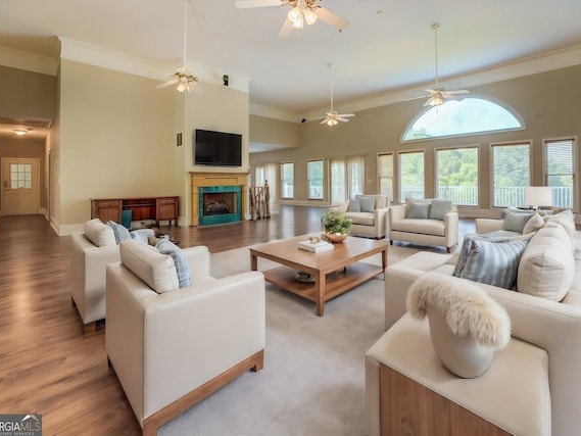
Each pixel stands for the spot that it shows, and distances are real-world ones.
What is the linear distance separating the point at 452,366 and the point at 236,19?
6184mm

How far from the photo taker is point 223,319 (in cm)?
151

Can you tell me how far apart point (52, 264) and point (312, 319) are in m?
3.63

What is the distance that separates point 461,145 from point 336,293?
26.2ft

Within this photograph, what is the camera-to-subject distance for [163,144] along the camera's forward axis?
784cm

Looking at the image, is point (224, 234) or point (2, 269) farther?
point (224, 234)

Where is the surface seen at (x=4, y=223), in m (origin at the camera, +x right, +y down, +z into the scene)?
(-7.64, 0.14, 8.39)

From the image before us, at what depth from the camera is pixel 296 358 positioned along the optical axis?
1924 millimetres

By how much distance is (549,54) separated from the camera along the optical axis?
686cm

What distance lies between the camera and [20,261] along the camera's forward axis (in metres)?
4.20

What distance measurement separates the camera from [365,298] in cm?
286

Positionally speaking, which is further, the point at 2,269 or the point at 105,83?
the point at 105,83

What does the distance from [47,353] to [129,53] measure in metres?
7.00

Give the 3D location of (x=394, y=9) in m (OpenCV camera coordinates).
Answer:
(1.77, -3.52, 4.99)

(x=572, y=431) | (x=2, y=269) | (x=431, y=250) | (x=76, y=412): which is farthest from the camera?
(x=431, y=250)

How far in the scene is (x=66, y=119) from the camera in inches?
255

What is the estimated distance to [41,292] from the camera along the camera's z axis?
3.08 metres

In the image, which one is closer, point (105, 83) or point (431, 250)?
point (431, 250)

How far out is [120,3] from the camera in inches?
196

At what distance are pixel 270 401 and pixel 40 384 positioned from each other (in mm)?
1281

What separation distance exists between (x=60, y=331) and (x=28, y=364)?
0.43 m

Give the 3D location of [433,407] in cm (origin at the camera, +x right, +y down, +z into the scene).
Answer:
(49, 65, 100)

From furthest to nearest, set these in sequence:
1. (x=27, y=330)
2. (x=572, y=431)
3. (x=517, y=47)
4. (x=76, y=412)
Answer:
(x=517, y=47) → (x=27, y=330) → (x=76, y=412) → (x=572, y=431)
